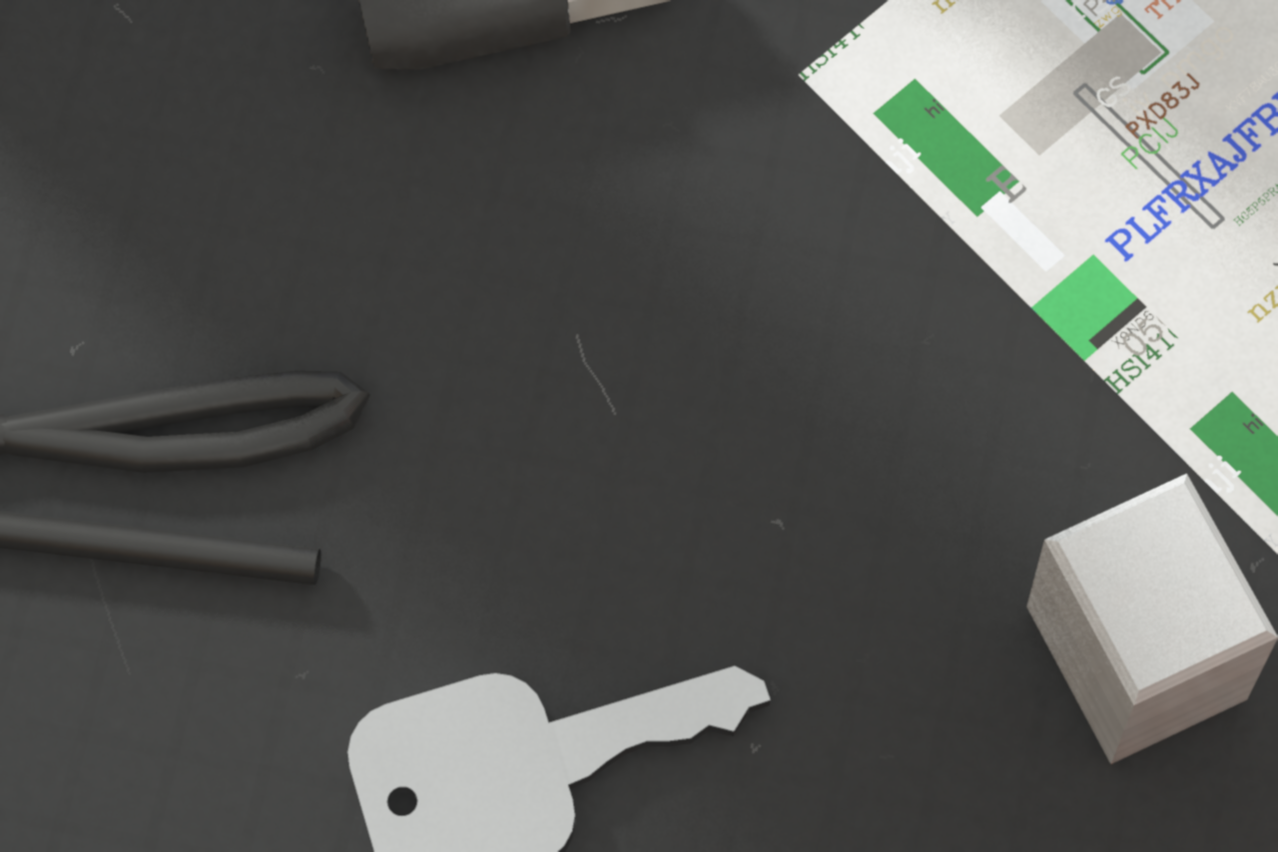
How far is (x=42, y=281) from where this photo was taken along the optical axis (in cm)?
51.1

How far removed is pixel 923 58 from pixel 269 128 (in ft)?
0.303

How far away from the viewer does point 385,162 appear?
516 mm

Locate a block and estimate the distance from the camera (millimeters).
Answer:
(1149,618), 458 millimeters

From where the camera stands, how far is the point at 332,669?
491 mm

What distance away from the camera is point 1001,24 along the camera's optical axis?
520 millimetres

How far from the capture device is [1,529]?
493mm

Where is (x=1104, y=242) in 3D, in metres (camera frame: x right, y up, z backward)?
(0.064, 0.025, -0.509)

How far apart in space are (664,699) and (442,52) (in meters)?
0.097

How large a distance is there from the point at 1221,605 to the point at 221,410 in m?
0.137

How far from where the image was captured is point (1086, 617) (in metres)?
0.460

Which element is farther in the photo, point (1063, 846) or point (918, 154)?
point (918, 154)

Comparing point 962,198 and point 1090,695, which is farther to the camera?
point 962,198

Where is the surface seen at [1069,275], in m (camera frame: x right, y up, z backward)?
(0.059, 0.021, -0.507)

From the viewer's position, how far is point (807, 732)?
48.7 cm

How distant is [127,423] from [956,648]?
0.115 m

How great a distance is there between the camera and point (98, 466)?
19.64 inches
